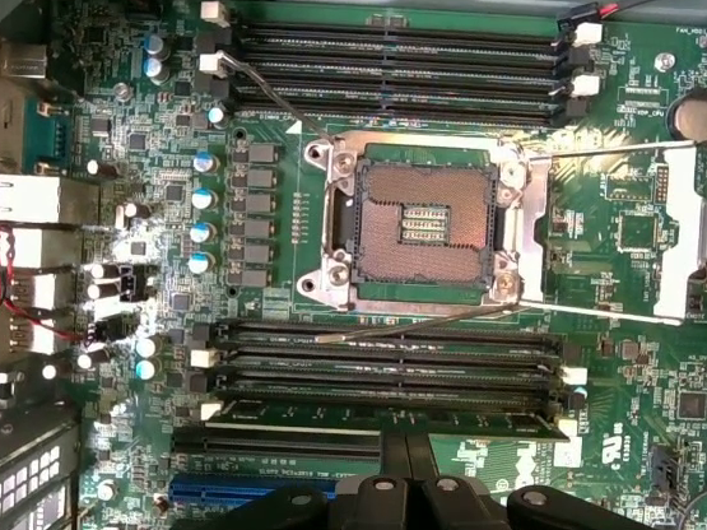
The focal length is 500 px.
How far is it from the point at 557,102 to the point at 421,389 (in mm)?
133

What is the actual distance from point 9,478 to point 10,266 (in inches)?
2.97

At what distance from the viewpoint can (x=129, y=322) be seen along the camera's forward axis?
21.6cm

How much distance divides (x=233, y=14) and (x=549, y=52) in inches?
5.13

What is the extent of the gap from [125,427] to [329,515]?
153mm

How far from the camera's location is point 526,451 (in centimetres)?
21.4

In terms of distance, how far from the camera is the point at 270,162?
0.685ft

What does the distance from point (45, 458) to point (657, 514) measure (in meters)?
0.254

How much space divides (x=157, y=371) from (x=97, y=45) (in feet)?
0.462

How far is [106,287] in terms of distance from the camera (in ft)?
0.685

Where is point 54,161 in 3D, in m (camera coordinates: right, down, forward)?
(-0.124, -0.043, 0.209)

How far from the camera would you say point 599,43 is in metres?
0.207

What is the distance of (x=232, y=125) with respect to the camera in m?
0.213

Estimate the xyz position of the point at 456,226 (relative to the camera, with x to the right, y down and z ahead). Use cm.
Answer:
(4.3, -1.6, 21.0)

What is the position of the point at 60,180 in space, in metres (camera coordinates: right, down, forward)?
(-0.108, -0.031, 0.185)

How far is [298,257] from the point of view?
21.4 centimetres

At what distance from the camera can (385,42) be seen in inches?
8.17

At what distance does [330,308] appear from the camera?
21.4 centimetres
